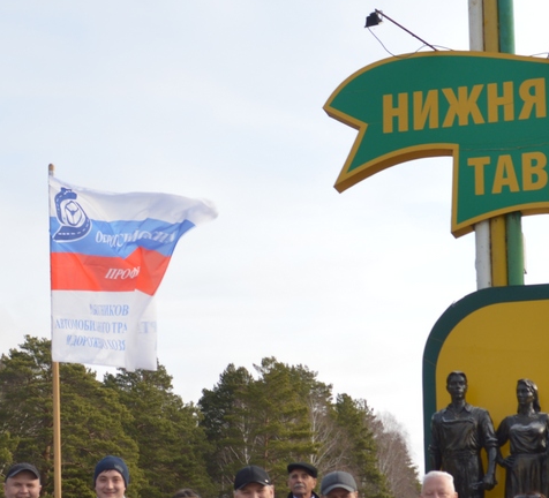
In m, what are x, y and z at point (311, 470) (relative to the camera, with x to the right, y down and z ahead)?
(0.26, 1.55, 7.48)

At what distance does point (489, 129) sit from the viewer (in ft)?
37.5

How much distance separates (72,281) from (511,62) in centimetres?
646

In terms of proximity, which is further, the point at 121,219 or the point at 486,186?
the point at 486,186

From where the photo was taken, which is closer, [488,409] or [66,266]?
[66,266]

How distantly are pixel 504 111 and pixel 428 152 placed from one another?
894 millimetres

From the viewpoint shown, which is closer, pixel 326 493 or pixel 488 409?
pixel 326 493

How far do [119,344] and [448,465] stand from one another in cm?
443

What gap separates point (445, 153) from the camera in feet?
38.1

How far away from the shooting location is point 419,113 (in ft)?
38.4

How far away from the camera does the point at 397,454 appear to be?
76473 millimetres

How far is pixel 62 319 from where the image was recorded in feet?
21.6

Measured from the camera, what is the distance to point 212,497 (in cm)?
4612

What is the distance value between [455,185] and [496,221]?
1.90 ft

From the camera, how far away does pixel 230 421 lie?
158ft

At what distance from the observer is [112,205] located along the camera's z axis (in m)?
7.01

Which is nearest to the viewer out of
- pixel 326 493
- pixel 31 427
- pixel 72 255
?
pixel 326 493

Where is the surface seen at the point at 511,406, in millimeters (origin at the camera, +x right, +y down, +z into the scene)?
(2305, 1529, 10397)

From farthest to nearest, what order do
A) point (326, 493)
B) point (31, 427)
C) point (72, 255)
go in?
point (31, 427) > point (72, 255) > point (326, 493)

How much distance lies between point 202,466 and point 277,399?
444cm

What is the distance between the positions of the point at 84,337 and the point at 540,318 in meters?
5.44

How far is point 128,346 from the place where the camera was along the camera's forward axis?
6.70 metres

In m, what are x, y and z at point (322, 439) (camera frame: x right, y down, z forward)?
(2.27, 9.05, 50.82)
